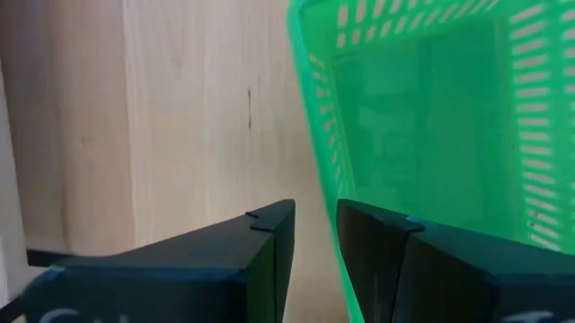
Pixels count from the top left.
**I want to know how far the point at x=257, y=55 is from the camera. Give it in centimeters. A rough figure will do.**
16

**Please determine how far apart the point at x=38, y=99 and the point at x=90, y=131 are. Give it in centimeters. A rough figure will do.**
3

**Is the camera closer to the point at x=90, y=131 than to the point at x=1, y=126?**
No

**As seen in the photo, which lies farther from the camera: the point at x=551, y=64 or the point at x=38, y=99?**
point at x=38, y=99

**How far away does the point at x=365, y=32 sit from the point where this was shot, in centimeters? A rough figure will do.**
15

**What's the z-distance of the point at x=205, y=126 from the camera, in centimeters? A rough figure will do.**
17

**How much distance lies between the point at x=205, y=126 and the point at x=365, y=32, point to point, in centimeters? A rough figure will do.**
10

